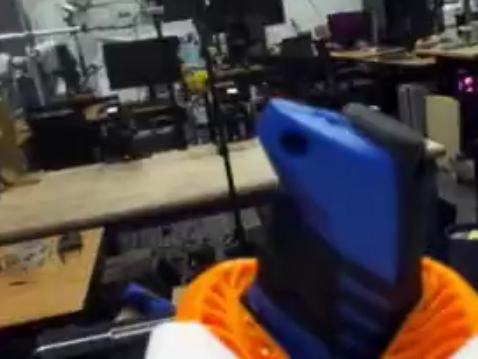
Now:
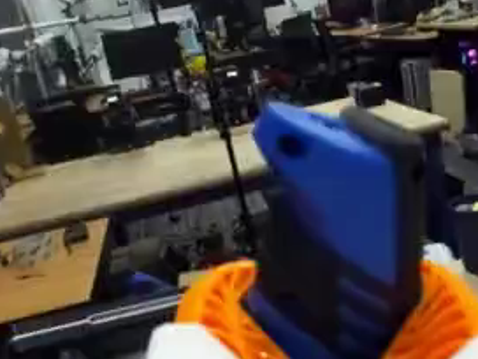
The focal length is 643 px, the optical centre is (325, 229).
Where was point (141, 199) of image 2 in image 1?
[137, 210]
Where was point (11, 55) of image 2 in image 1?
[11, 61]
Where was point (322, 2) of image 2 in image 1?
[322, 23]
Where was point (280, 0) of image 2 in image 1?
[280, 20]
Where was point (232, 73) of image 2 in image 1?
[232, 89]
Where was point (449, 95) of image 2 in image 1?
[444, 123]
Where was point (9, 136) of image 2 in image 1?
[6, 141]
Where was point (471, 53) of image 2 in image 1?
[468, 81]
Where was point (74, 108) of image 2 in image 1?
[72, 116]
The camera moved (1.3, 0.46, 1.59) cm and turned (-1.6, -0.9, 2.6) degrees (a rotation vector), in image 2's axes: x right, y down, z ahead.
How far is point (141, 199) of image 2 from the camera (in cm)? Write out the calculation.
Same point in image 1: (137, 210)
Lens distortion: small
Corrected for the turn = (137, 210) rotated by (1.6, 0.9, -2.6) degrees = (147, 200)
Disparity in x = 147 - 141 = 6 px, too small to triangulate
Estimated depth ≈ 225.9 cm
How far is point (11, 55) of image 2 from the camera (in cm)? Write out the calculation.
Same point in image 1: (11, 61)
Lens distortion: small
Corrected for the turn = (11, 61) rotated by (1.6, 0.9, -2.6) degrees = (13, 57)
Disparity in x = 13 - 11 = 2 px, too small to triangulate
Estimated depth ≈ 461.9 cm
